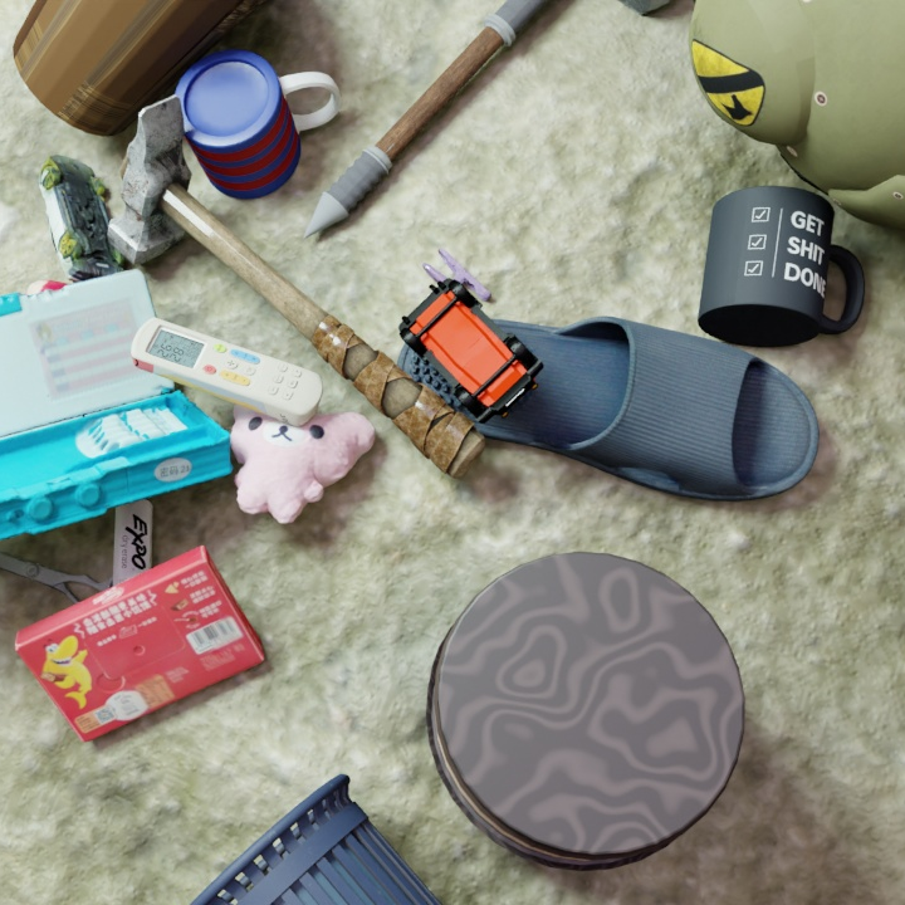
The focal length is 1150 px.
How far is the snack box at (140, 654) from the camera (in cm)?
73.3
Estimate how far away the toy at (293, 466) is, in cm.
75.3
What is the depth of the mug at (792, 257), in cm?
71.9
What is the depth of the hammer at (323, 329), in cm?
75.7
